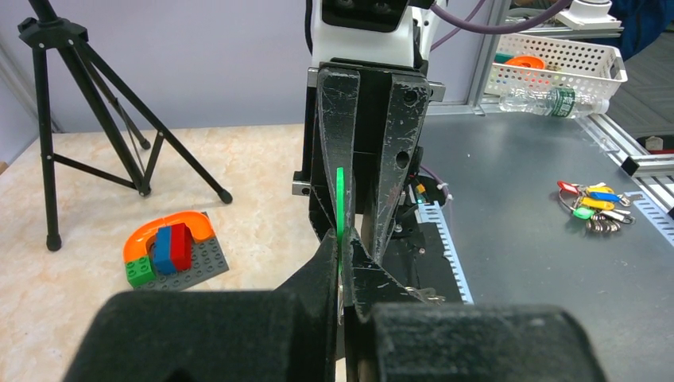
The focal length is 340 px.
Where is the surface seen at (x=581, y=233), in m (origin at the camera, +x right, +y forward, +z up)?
(0.385, 0.548, -0.068)

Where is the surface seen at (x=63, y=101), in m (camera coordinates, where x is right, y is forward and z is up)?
(-0.635, 0.774, 0.204)

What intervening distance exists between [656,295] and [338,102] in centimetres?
55.7

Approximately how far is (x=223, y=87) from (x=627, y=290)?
2.699 ft

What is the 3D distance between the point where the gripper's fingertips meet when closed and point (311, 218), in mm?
82

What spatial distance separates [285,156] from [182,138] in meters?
0.24

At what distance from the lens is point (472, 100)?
2.706ft

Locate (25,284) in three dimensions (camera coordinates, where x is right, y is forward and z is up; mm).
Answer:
(-460, 492, -135)

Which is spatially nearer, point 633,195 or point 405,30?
point 405,30

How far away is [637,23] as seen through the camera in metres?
1.25

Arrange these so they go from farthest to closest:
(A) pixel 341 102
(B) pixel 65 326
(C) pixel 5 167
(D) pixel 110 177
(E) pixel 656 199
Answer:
(C) pixel 5 167
(E) pixel 656 199
(D) pixel 110 177
(B) pixel 65 326
(A) pixel 341 102

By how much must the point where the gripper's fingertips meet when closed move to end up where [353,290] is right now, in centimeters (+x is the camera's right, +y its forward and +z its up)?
(0.3, -6.7, -0.5)

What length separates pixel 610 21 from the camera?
3.660 ft

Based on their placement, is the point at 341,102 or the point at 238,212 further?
the point at 238,212

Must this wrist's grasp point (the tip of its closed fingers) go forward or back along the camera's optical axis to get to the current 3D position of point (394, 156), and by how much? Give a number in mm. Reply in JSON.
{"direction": "forward", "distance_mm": 37}

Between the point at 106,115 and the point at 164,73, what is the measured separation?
0.948ft

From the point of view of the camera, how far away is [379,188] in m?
0.18

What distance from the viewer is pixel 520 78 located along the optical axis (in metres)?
0.80

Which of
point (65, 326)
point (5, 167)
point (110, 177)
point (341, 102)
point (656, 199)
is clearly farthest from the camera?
point (5, 167)

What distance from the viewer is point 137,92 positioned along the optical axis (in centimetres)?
77.0

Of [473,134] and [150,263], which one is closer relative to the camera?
[150,263]

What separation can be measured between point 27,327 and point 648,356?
0.79 metres

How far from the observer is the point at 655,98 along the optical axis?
2.50m

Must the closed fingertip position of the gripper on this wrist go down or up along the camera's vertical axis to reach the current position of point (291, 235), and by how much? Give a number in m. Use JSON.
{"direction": "down", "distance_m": 0.053}

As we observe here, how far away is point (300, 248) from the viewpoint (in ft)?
1.76

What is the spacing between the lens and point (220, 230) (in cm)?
56.4

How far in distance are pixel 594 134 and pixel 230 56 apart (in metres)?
0.81
